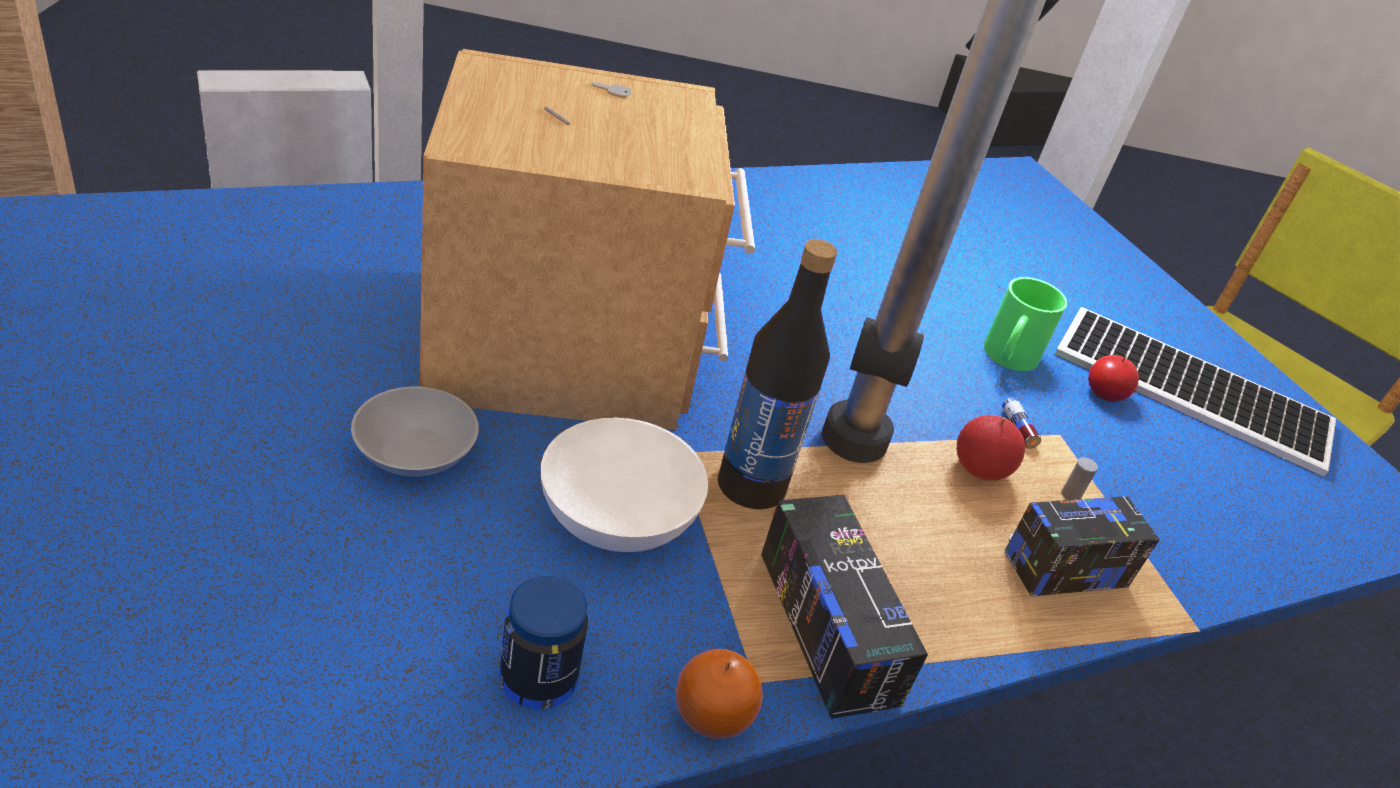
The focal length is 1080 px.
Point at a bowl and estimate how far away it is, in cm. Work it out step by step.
Pixel: (623, 483)
Endpoints: (542, 485), (707, 485)
Span in the image = 707 − 542 = 165 px
Actual span ≈ 16.4 cm
Depth = focal length × actual span / span in the image = 1080 × 16.4 / 165 = 107.3 cm
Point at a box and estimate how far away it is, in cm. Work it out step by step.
Pixel: (841, 606)
Endpoints: (799, 499), (888, 708)
Span in the image = √((888 − 799)² + (708 − 499)²) = 227 px
Actual span ≈ 20.6 cm
Depth = focal length × actual span / span in the image = 1080 × 20.6 / 227 = 98.0 cm
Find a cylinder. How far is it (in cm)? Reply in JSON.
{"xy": [1079, 479], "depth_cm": 121.3}
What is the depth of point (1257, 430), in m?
1.38
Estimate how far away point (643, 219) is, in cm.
103.2
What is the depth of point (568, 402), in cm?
117.6
